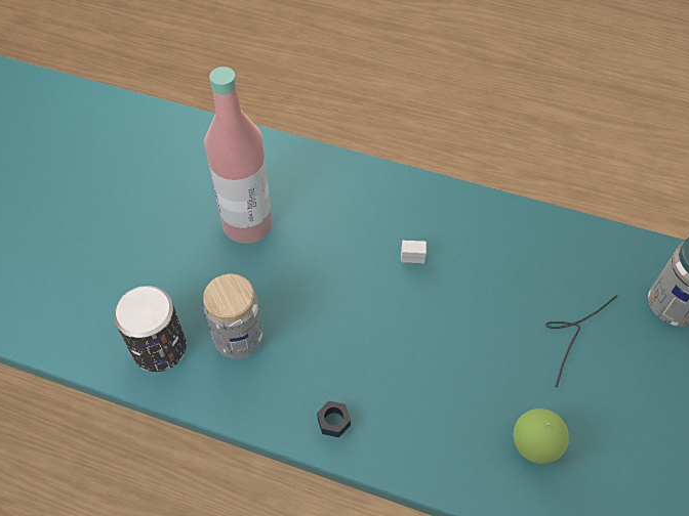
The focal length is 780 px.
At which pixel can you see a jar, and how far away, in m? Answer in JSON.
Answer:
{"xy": [233, 315], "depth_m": 0.957}

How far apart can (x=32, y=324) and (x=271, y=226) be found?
1.198ft

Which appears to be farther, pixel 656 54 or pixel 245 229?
pixel 656 54

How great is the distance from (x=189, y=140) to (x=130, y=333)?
0.424 meters

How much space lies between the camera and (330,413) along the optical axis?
101.1cm

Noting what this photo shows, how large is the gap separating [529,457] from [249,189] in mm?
500

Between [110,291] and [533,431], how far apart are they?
2.006 ft

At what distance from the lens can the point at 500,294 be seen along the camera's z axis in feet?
3.649

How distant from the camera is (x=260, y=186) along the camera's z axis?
1071 mm

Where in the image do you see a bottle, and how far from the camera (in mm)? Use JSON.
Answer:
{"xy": [237, 164], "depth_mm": 1006}

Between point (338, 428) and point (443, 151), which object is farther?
point (443, 151)

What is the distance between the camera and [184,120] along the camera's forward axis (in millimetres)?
1292

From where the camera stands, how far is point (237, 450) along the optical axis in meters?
1.862

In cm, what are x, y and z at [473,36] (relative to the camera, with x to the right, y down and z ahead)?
(43.9, -75.9, 266.0)

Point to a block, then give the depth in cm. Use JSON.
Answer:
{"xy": [413, 251], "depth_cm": 111.8}

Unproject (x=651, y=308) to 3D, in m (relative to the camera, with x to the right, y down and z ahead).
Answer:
(0.430, 0.071, 1.093)

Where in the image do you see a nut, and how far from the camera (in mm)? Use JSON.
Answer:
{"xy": [335, 410], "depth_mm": 1004}

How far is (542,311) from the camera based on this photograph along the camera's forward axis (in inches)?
43.19

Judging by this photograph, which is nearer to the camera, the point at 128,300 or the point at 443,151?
the point at 128,300

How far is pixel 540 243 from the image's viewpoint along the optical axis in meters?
1.161

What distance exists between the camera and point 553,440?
36.79 inches
